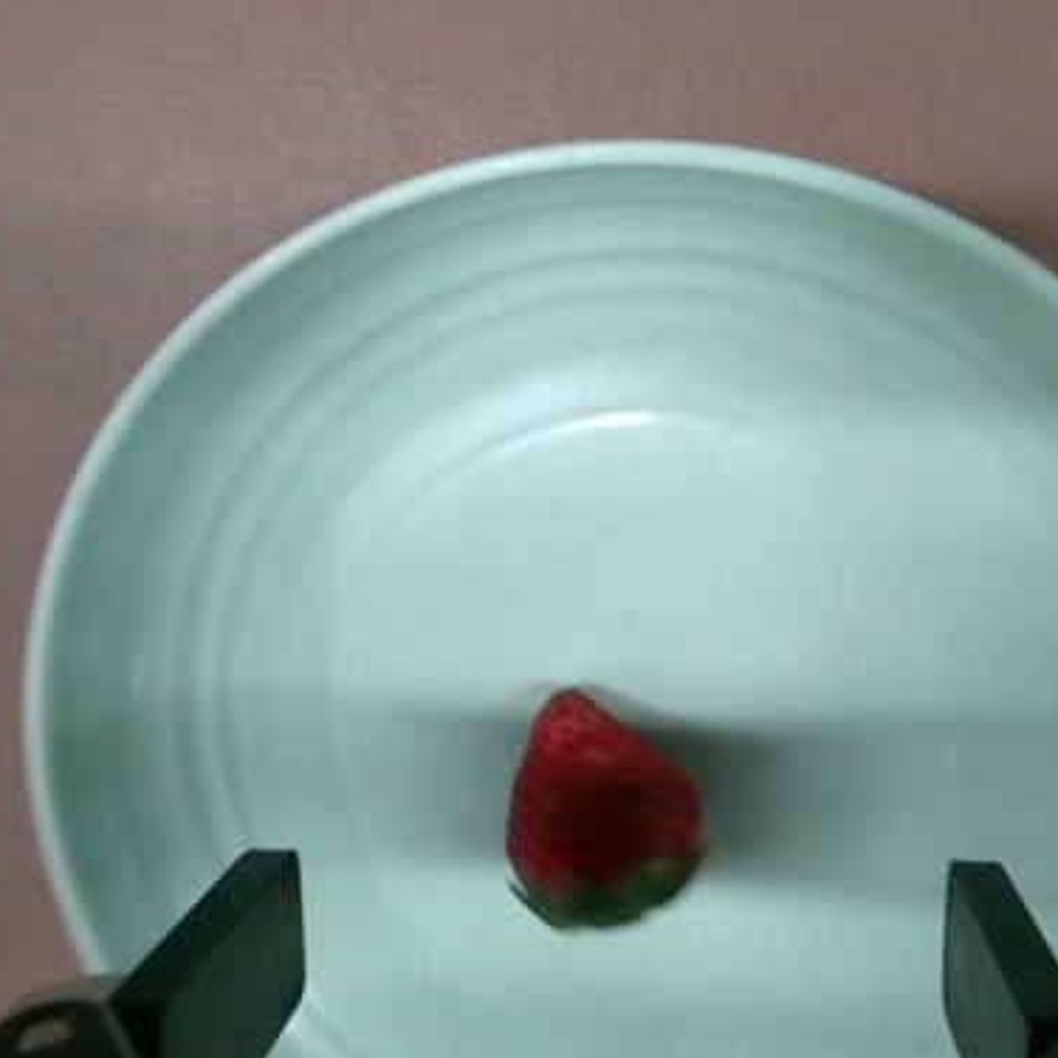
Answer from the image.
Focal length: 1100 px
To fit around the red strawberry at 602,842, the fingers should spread 30 millimetres.
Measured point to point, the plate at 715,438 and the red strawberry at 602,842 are 65 millimetres apart.
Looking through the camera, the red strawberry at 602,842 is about 168 millimetres away.
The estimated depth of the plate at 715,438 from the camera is 175 millimetres.
